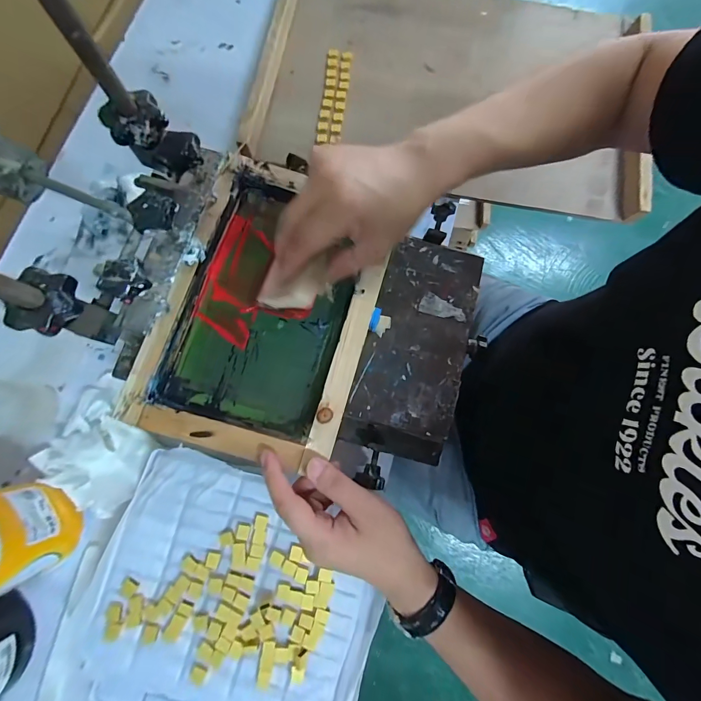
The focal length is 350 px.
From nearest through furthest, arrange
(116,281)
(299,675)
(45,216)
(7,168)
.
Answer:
(116,281)
(7,168)
(299,675)
(45,216)

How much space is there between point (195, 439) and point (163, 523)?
0.495 ft

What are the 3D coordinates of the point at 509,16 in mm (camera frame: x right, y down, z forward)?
(268, -564, 566)

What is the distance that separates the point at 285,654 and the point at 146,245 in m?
0.434

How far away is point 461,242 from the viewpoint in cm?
101.8

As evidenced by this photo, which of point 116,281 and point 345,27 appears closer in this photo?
point 116,281

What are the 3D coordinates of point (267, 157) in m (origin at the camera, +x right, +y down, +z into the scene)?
(-0.121, -0.287, 0.513)

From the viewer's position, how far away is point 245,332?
1.236 feet

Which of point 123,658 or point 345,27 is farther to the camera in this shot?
point 345,27

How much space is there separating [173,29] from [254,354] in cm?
60.4

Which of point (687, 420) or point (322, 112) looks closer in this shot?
point (687, 420)

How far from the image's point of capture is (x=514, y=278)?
46.37 inches

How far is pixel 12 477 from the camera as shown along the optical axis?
1.497 feet

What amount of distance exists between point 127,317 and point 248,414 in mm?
140

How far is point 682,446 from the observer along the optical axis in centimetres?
19.5

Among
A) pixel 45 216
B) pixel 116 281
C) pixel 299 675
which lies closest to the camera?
pixel 116 281

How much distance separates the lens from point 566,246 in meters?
1.179

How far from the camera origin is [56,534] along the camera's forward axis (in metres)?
0.395

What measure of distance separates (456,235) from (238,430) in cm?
89.2

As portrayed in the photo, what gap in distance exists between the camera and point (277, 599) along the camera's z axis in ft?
1.270

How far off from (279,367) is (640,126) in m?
0.411

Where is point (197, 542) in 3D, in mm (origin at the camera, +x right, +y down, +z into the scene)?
(-169, 211, 400)

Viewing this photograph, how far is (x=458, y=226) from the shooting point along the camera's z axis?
0.978 m
